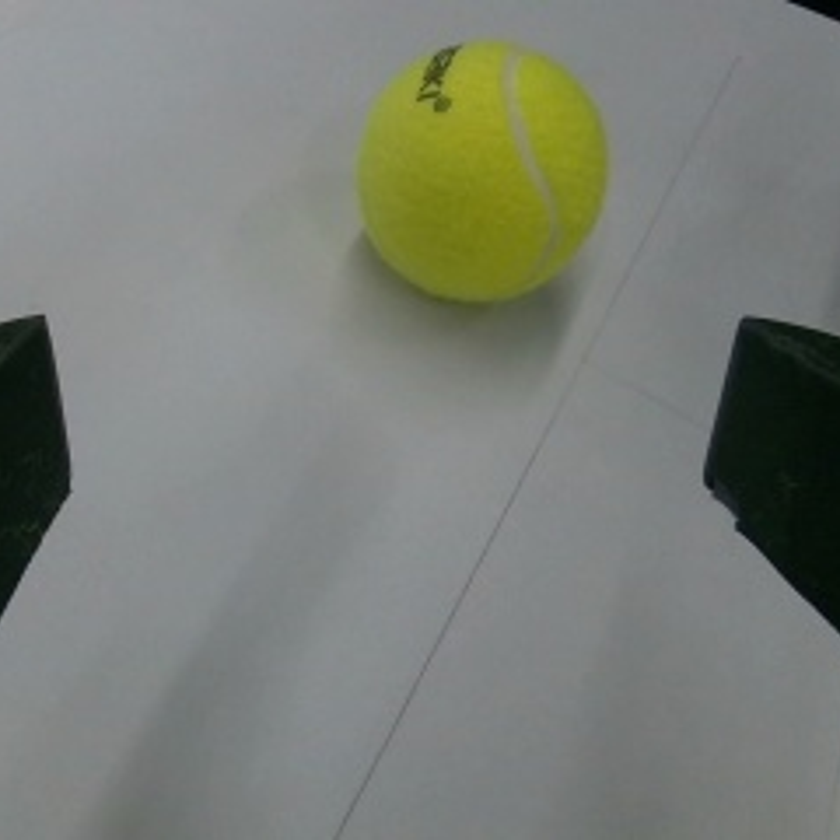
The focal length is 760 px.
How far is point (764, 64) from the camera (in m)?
0.312
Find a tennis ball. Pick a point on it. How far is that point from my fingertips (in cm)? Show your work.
Where the fingertips would meet: at (408, 463), depth ≈ 11.2 cm
Tennis ball: at (481, 173), depth ≈ 17.5 cm
Forward = object depth − fingertip depth = 17.5 − 11.2 = 6.3 cm
Right of the fingertips ≈ 2.3 cm
Down from the fingertips ≈ -6.3 cm
Total distance = √(forward² + right² + down²) = √(6.3² + 2.3² + (-6.3)²) = 9.2 cm
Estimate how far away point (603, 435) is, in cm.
20.7
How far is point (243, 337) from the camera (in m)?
0.207
